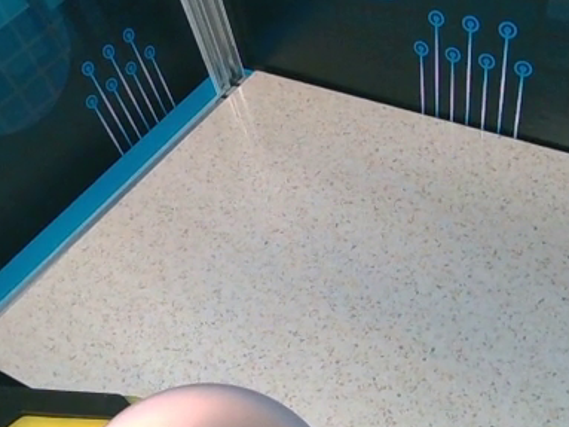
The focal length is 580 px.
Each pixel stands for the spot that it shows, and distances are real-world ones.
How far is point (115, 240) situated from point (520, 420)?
1.550ft

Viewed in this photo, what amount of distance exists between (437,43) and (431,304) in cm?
28.4

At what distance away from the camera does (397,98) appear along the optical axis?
2.434 feet

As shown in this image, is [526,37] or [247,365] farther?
[526,37]

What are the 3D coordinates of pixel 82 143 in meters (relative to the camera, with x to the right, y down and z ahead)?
(-0.272, -0.094, 0.763)

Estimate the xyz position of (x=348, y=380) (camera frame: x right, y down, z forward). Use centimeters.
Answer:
(5.6, 14.8, 51.7)

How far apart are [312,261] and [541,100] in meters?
0.279

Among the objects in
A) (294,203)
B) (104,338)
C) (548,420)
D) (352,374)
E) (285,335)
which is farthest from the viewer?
(294,203)

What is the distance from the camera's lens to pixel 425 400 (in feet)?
1.612

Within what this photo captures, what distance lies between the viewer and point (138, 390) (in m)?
0.550

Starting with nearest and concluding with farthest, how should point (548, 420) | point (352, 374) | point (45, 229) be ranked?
point (548, 420) < point (352, 374) < point (45, 229)

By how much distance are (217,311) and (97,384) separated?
14.3 cm

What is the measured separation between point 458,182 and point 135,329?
0.376 meters

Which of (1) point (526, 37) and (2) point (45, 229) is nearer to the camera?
(1) point (526, 37)

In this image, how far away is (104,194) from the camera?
0.775 meters

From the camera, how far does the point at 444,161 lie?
0.667 metres

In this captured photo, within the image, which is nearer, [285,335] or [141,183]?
[285,335]

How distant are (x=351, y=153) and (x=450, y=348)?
274 millimetres

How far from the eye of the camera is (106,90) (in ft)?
2.510

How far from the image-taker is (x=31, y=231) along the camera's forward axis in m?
0.745

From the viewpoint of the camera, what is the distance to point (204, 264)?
64.2cm

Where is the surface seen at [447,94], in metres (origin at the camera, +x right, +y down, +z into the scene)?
(0.182, -0.133, 0.689)

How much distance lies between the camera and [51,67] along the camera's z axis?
693mm
